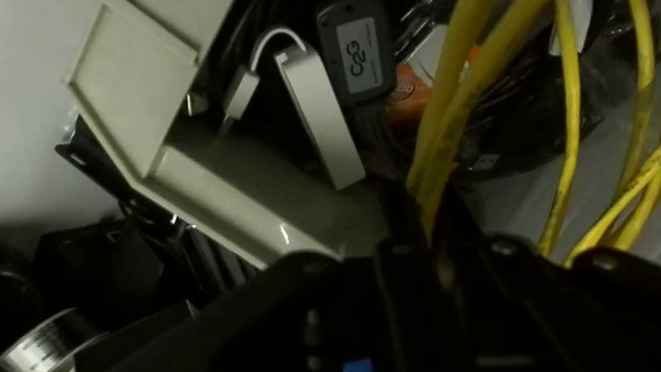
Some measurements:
Operator: I'd like the distance from the camera to the bin located at [133, 81]. In millimetres, please. Answer in JSON.
Robot: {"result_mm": 252}
Operator: Calculate the distance from point [401, 92] to the bin located at [133, 81]. In millimetres, please. Answer in JSON.
Robot: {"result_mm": 134}
Operator: How far off is point [151, 142] from whoever took this picture, in millimetres? Answer in JSON.
Robot: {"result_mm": 253}
Operator: Depth estimate for point [401, 92], please. In millimetres, please. Answer in JSON.
Robot: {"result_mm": 309}
Operator: the depth at point [400, 146], in millimetres? Answer in JSON.
Robot: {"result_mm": 319}
Operator: I want to know how far point [87, 90] is from the camera. In millimetres, please. Answer in JSON.
Robot: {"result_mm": 264}
Operator: Determine whether point [117, 146] is located at a distance greater than 460 mm from the camera. Answer in JSON.
Robot: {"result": false}
Operator: What depth does the camera see point [253, 32] at, in millimetres? Answer in JSON.
Robot: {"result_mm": 275}
